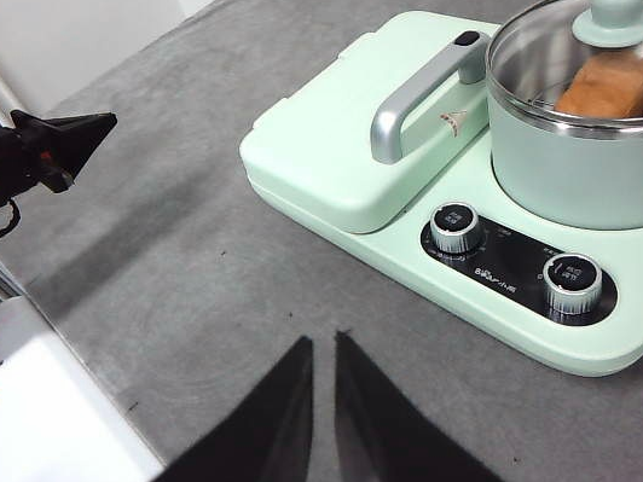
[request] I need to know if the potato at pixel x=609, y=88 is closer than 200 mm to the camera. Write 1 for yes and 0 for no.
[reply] 0
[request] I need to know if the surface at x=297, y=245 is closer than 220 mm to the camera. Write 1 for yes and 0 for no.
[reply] 0
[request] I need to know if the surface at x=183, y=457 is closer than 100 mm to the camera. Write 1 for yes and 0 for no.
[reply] 1
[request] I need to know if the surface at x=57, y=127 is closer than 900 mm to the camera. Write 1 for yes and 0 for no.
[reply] 1
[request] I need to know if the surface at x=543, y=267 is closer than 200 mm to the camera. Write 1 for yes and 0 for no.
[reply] 0
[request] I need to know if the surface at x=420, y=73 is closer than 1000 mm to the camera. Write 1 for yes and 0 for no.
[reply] 1
